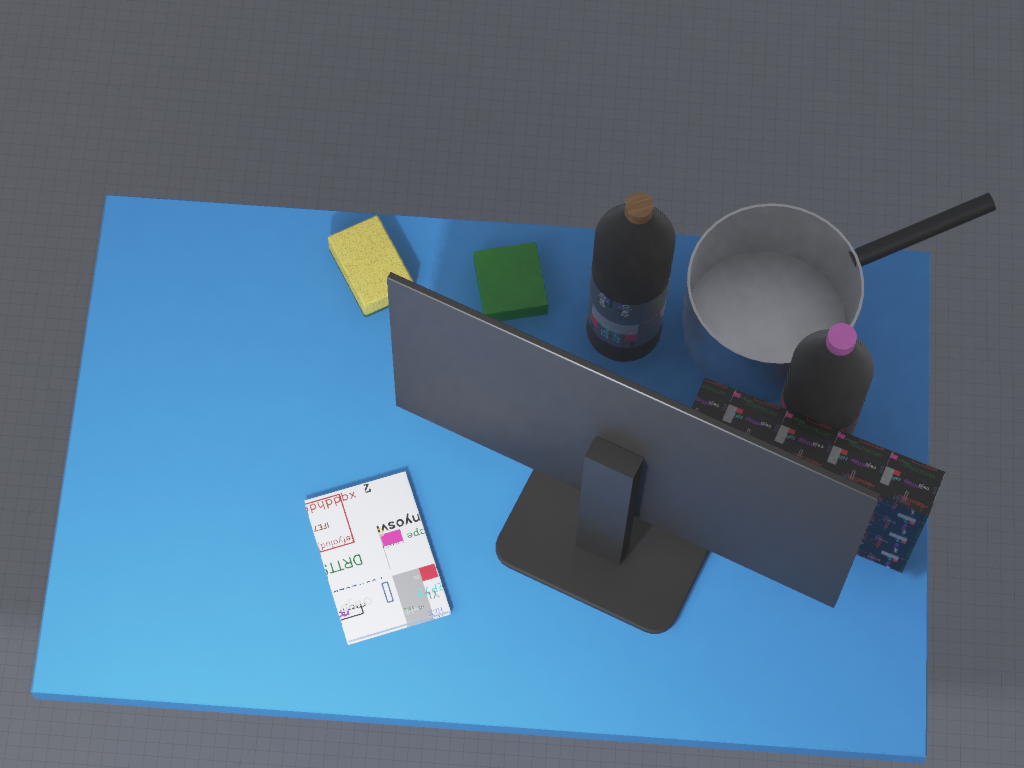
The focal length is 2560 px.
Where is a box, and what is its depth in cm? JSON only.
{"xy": [510, 282], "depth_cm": 298.1}
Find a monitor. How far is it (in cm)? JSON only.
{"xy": [623, 468], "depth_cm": 261.8}
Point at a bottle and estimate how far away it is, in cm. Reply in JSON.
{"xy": [629, 279], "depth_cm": 277.0}
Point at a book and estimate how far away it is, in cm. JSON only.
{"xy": [377, 558], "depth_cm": 285.6}
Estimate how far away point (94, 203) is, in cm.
399.8
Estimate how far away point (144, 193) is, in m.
4.006
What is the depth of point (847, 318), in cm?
297.9
